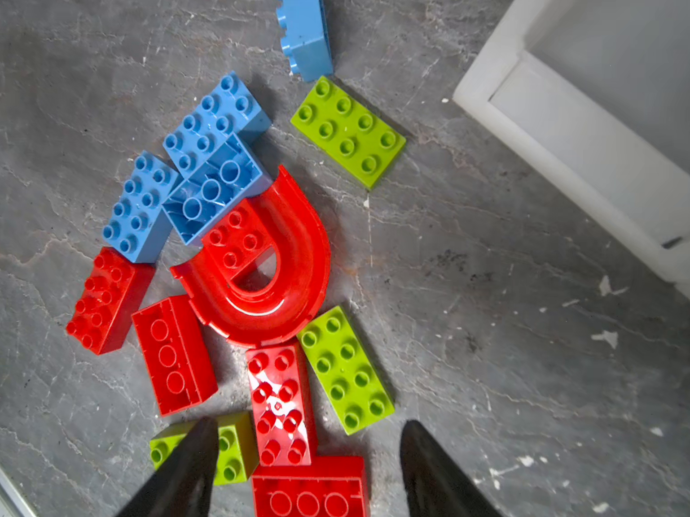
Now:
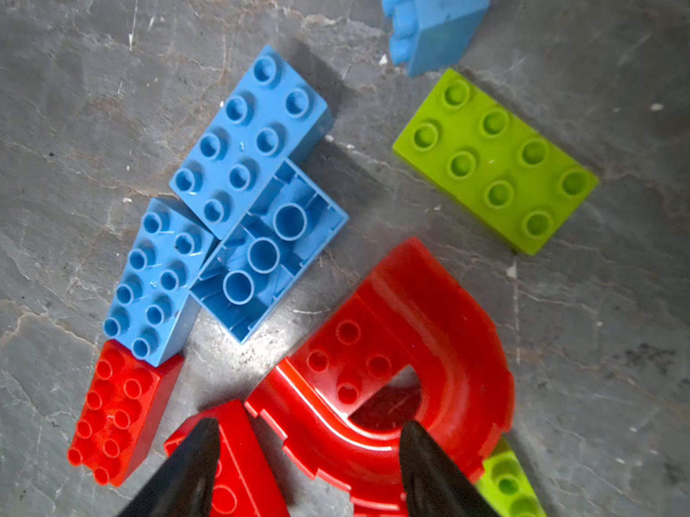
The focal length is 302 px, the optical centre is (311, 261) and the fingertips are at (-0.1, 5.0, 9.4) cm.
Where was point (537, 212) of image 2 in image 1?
[368, 157]
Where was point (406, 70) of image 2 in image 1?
[303, 78]
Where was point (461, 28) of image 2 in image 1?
[316, 49]
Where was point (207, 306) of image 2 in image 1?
[170, 218]
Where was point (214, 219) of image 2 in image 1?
[184, 167]
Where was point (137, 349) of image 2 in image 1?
[122, 246]
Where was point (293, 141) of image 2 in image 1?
[238, 126]
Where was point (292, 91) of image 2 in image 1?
[240, 97]
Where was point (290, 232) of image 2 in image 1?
[229, 179]
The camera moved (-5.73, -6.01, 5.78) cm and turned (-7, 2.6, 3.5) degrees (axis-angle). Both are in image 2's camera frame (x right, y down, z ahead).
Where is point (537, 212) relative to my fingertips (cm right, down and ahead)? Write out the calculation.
Same point in image 1: (368, 157)
Lens distortion: small
Without the rotation = (368, 157) rotated by (7, -2.6, -3.5) degrees = (349, 112)
Disparity in x = 349 - 537 = -188 px
Pixels from centre = 349 - 311 = 38 px
Depth = (focal length * move right - pixels from centre * move ahead) / disparity = (302 * (-5.73) - 38 * 5.78) / (-188) = (-1730.46 - 219.64) / (-188) = -1950.1 / (-188) = 10.4 cm
Right of the camera = (x - centre x) * depth / focal length = (537 - 311) * 10.4 / 302 = 7.8 cm
Down from the camera = (y - centre y) * depth / focal length = (212 - 261) * 10.4 / 302 = -1.7 cm
From the fingertips = (right, down, depth) - fingertips = (7.8, -1.7, 10.4) - (-0.1, 5.0, 9.4) = (7.9, -6.7, 1.0) cm
Between the fingers? no
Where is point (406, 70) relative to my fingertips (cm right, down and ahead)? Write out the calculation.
Same point in image 1: (303, 78)
Lens distortion: small
Without the rotation = (303, 78) rotated by (7, -2.6, -3.5) degrees = (275, 24)
Disparity in x = 275 - 406 = -131 px
Pixels from centre = 275 - 311 = -36 px
Depth = (focal length * move right - pixels from centre * move ahead) / disparity = (302 * (-5.73) - (-36) * 5.78) / (-131) = (-1730.46 - (-208.08)) / (-131) = -1522.38 / (-131) = 11.6 cm
Right of the camera ~ 3.7 cm
Down from the camera ~ -6.9 cm
From the fingertips = (right, down, depth) - fingertips = (3.7, -6.9, 11.6) - (-0.1, 5.0, 9.4) = (3.8, -11.9, 2.2) cm
Between the fingers? no
